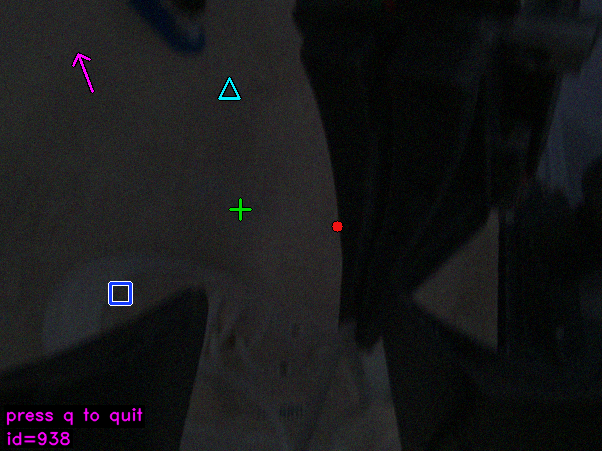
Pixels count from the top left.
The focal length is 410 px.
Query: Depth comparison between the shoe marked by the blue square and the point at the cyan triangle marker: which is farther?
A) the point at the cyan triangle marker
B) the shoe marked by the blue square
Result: A
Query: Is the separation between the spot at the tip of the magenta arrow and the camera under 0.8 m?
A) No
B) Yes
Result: B
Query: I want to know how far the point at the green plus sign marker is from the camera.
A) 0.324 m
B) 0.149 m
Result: A
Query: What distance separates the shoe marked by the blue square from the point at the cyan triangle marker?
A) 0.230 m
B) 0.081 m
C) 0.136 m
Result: A
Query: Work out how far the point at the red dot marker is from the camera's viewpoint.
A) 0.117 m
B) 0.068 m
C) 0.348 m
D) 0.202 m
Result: C
